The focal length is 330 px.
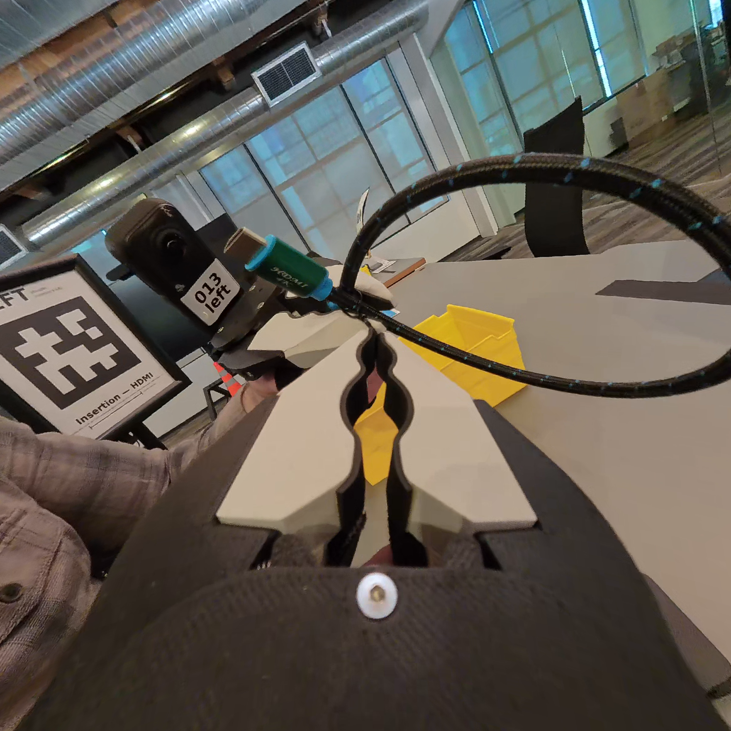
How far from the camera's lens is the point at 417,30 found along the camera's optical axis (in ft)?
13.43

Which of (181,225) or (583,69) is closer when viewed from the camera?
(181,225)

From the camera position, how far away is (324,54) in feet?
12.20

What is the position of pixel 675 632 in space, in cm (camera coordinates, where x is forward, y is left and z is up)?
(18.5, -17.9, -15.4)

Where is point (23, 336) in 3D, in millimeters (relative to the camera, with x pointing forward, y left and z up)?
(549, 541, 45)

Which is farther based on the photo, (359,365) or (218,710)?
(359,365)

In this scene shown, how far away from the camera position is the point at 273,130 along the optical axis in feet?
14.91

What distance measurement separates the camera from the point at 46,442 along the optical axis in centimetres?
32.9

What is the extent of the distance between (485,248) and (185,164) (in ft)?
12.89

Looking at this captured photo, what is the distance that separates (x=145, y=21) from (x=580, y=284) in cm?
337.6

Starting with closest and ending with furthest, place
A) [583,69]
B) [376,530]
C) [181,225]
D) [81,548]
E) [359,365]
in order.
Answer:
[359,365] < [181,225] < [81,548] < [376,530] < [583,69]

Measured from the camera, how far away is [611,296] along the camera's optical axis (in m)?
0.55

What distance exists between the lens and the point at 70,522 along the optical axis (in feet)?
1.06

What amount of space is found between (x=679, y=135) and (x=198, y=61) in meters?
5.19

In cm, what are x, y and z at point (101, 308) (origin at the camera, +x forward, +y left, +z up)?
(64.7, 49.5, 10.6)

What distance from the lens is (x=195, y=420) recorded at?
15.392ft

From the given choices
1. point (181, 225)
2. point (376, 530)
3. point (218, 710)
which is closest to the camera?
point (218, 710)

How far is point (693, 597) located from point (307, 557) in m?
0.28

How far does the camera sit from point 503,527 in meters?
0.06

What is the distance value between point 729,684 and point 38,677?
0.40 metres

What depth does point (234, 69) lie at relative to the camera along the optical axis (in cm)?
382.0

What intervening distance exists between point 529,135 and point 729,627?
1492 millimetres

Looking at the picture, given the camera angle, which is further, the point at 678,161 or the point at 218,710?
the point at 678,161
